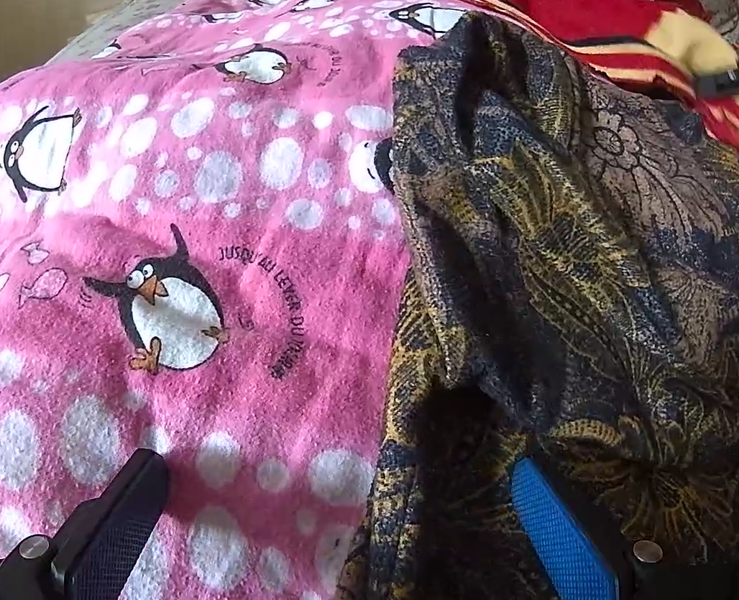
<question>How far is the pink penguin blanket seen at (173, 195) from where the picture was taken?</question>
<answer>15.3 cm</answer>
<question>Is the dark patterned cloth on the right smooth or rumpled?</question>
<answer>Rumpled</answer>
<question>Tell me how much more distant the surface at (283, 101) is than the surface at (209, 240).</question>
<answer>2.6 cm</answer>
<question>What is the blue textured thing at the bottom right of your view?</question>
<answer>A gripper finger</answer>
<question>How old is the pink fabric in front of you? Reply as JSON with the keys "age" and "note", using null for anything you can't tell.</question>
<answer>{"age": null, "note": "I can't tell the fabric's age from the photo."}</answer>
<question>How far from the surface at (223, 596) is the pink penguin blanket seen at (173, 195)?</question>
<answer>13.7 cm</answer>
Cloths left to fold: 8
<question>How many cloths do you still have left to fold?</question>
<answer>I have 8 cloths left to fold.</answer>
